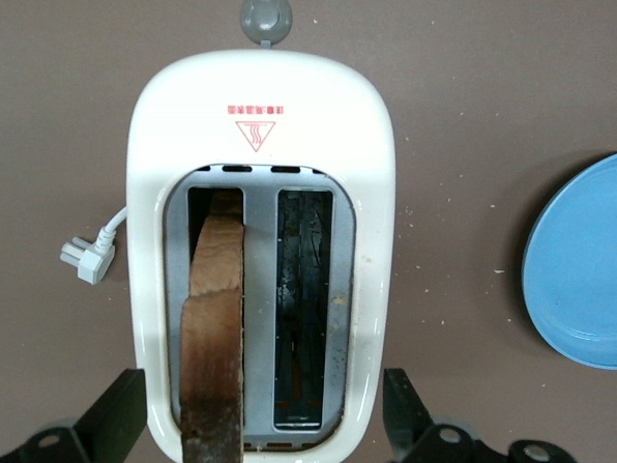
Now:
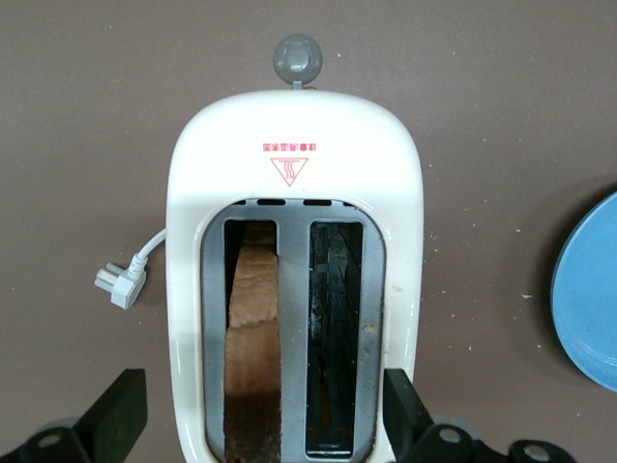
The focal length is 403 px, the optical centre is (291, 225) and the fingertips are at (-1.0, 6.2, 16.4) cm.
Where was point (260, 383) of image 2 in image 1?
[218, 353]
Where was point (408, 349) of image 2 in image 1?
[378, 321]
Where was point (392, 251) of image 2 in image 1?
[363, 220]
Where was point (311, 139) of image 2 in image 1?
[278, 102]
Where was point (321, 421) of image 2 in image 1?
[291, 394]
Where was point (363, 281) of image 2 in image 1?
[333, 251]
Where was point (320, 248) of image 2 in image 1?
[294, 221]
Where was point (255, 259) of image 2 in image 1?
[219, 228]
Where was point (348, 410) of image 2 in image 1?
[318, 383]
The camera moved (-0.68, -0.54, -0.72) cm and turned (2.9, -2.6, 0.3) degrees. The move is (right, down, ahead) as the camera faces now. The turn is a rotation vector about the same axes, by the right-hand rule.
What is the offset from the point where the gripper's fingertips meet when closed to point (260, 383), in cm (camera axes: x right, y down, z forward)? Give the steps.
In image 1: (218, 353)
Lens distortion: small
Without the rotation = (218, 353) rotated by (-2.9, 2.6, -0.3) degrees = (236, 375)
Parallax in x = 236 - 260 = -24 px
Pixels from centre = 236 - 291 = -55 px
Depth = (focal length * move right - pixels from centre * move ahead) / parallax = (403 * (-0.68) - (-55) * (-0.72)) / (-24) = (-274.04 - 39.6) / (-24) = -313.64 / (-24) = 13.1 cm
Right of the camera = (x - centre x) * depth / focal length = (260 - 291) * 13.1 / 403 = -1.0 cm
Down from the camera = (y - centre y) * depth / focal length = (383 - 225) * 13.1 / 403 = 5.1 cm
Offset = (right, down, depth) - fingertips = (-1.0, 5.1, 13.1) - (-1.0, 6.2, 16.4) = (0.0, -1.1, -3.3) cm
Between the fingers? maybe
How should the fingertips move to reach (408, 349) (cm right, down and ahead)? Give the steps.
In image 1: (378, 321)
Lens distortion: small
Without the rotation = (378, 321) rotated by (-2.9, 2.6, -0.3) degrees = (399, 344)
Parallax in x = 399 - 408 = -9 px, too small to triangulate
Depth by eye ≈ 19.9 cm
Right of the camera = (x - centre x) * depth / focal length = (408 - 291) * 19.9 / 403 = 5.8 cm
Down from the camera = (y - centre y) * depth / focal length = (349 - 225) * 19.9 / 403 = 6.1 cm
Offset = (right, down, depth) - fingertips = (5.8, 6.1, 19.9) - (-1.0, 6.2, 16.4) = (6.8, -0.1, 3.5) cm
Between the fingers? no
